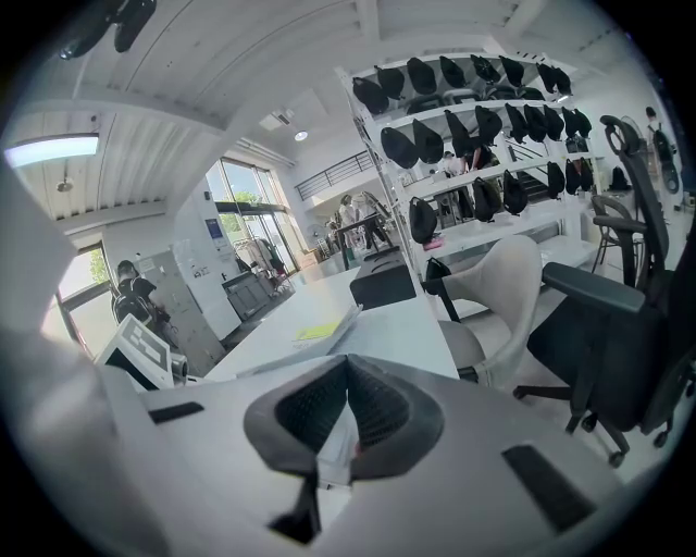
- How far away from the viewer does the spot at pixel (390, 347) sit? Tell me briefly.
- 0.24 metres from the camera.
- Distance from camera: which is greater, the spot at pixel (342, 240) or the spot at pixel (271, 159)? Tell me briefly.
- It would be the spot at pixel (271, 159).
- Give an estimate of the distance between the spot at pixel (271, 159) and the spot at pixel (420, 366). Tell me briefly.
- 6.88 metres
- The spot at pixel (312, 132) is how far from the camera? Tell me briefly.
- Depth: 4.75 metres.
